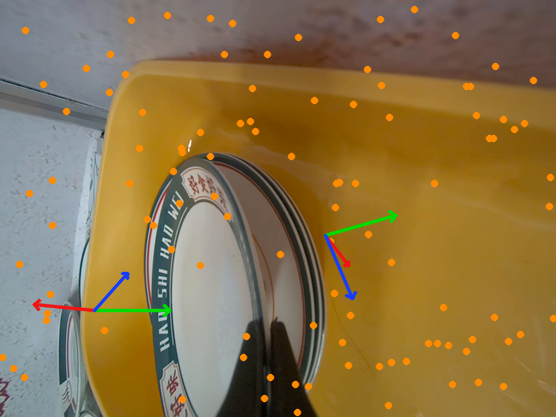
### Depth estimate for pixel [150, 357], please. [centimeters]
21.4

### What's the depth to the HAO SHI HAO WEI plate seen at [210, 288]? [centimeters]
16.0

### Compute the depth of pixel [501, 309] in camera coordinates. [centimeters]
10.7

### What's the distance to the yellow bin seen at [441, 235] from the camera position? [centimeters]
11.6

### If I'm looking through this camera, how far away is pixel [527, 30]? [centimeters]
6.3

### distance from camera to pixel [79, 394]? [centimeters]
37.7

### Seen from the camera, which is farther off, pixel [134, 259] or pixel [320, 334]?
pixel [134, 259]

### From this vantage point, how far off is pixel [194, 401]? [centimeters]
15.9

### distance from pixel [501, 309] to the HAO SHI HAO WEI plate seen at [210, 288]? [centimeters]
15.3

